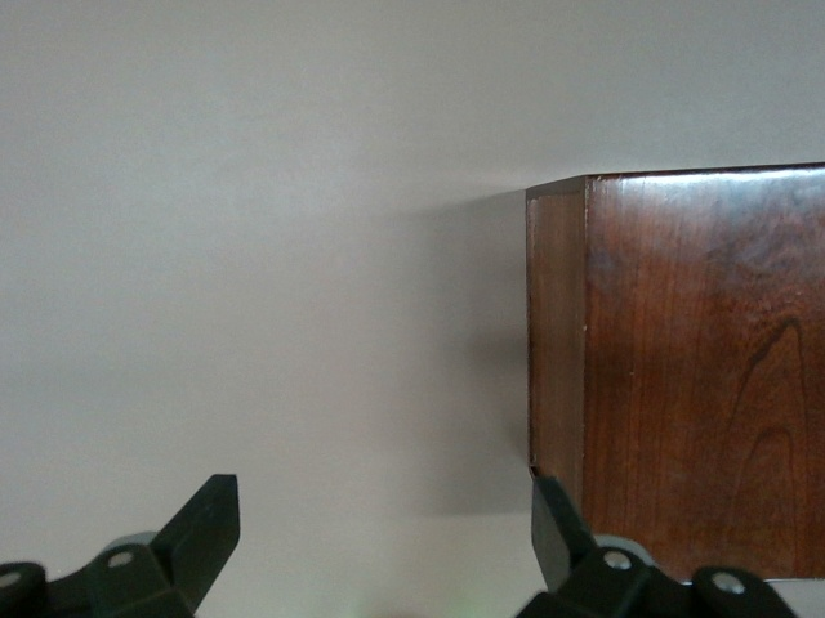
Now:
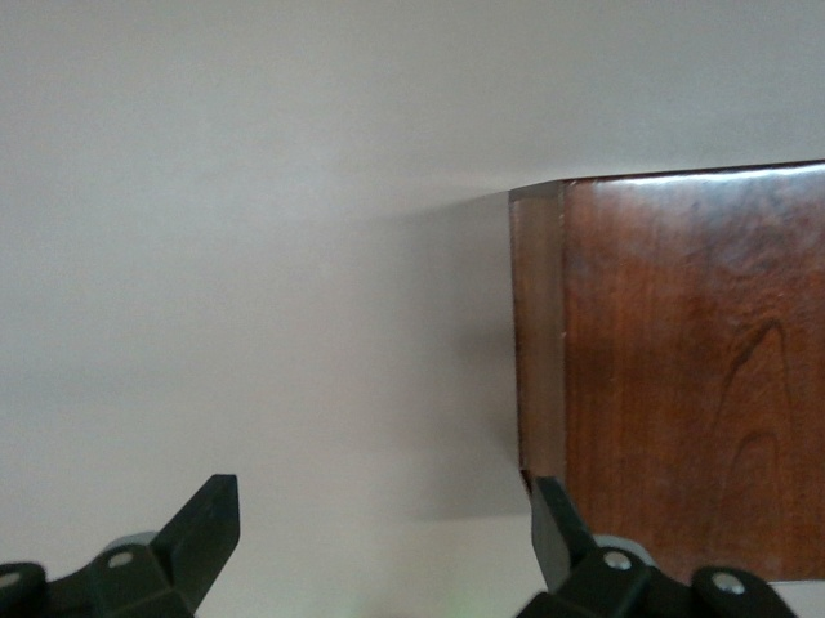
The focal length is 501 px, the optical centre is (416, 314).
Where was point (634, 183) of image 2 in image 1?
[658, 180]
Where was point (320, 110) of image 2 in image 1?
[341, 104]
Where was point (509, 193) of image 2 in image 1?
[526, 192]
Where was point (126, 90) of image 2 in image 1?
[150, 81]
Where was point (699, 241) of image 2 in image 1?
[720, 238]
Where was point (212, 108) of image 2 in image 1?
[234, 101]
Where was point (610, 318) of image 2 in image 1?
[631, 312]
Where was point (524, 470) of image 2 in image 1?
[533, 467]
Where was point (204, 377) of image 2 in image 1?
[218, 368]
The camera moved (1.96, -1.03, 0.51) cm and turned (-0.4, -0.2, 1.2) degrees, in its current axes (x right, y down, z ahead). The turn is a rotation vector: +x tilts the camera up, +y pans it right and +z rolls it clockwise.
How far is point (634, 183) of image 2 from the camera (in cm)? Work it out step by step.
In image 1: (658, 180)
Lens distortion: small
Corrected for the turn = (658, 180) rotated by (0.4, 0.2, -1.2) degrees = (658, 171)
Parallax in x = 658 − 634 = 24 px
Pixels from centre = 658 − 416 = 242 px
Depth = (focal length × move right − pixels from centre × move ahead) / parallax = (501 × 1.96 − 242 × 0.51) / 24 = (981.96 − 123.42) / 24 = 858.54 / 24 = 35.8 cm
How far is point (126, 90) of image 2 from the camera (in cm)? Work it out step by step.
In image 1: (150, 81)
Lens distortion: small
Corrected for the turn = (150, 81) rotated by (0.4, 0.2, -1.2) degrees = (147, 83)
Parallax in x = 147 − 126 = 21 px
Pixels from centre = 147 − 416 = -269 px
Depth = (focal length × move right − pixels from centre × move ahead) / parallax = (501 × 1.96 − (-269) × 0.51) / 21 = (981.96 − (-137.19)) / 21 = 1119.15 / 21 = 53.3 cm
